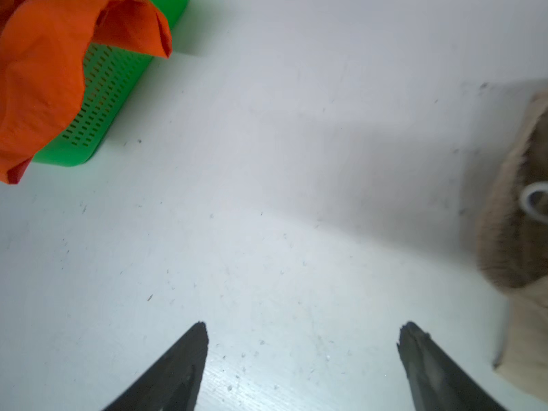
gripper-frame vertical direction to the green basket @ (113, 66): up
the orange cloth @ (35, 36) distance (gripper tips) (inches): 13.4
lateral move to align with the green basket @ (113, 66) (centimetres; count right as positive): -23.9
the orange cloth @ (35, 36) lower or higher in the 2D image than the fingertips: higher
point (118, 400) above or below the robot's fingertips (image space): below
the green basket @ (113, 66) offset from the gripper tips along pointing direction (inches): 10.8
